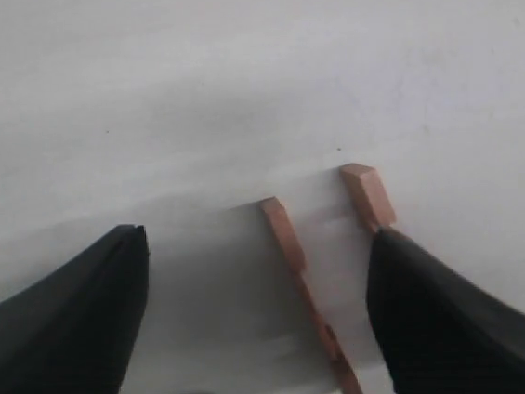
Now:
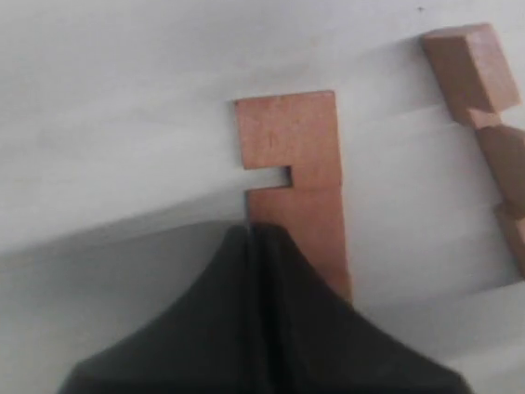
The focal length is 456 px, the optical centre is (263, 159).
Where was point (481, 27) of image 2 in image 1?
[369, 170]
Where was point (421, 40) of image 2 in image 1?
[339, 170]
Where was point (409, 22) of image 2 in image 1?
[331, 158]
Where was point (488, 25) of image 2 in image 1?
[374, 169]
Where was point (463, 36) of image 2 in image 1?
[358, 175]
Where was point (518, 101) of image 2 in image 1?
[395, 220]
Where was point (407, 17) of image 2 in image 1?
[330, 154]
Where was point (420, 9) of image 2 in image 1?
[339, 149]
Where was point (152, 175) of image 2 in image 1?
hidden
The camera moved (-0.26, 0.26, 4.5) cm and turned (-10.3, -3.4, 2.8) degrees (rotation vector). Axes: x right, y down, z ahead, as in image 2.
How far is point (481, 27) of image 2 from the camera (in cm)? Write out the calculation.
Same point in image 1: (369, 170)
Lens distortion: small
With the camera's turn undone = (369, 170) rotated by (10.3, 3.4, -2.8) degrees = (398, 81)
Parallax in x = 398 - 481 = -83 px
Pixels from centre = 398 - 263 = 135 px
Depth = (focal length × move right - pixels from centre × move ahead) / parallax = (456 × (-0.26) - 135 × 4.5) / (-83) = (-118.56 - 607.5) / (-83) = -726.06 / (-83) = 8.7 cm
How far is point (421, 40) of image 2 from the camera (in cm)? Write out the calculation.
Same point in image 1: (339, 170)
Lens distortion: small
With the camera's turn undone = (339, 170) rotated by (10.3, 3.4, -2.8) degrees = (367, 83)
Parallax in x = 367 - 421 = -54 px
Pixels from centre = 367 - 263 = 104 px
Depth = (focal length × move right - pixels from centre × move ahead) / parallax = (456 × (-0.26) - 104 × 4.5) / (-54) = (-118.56 - 468) / (-54) = -586.56 / (-54) = 10.9 cm
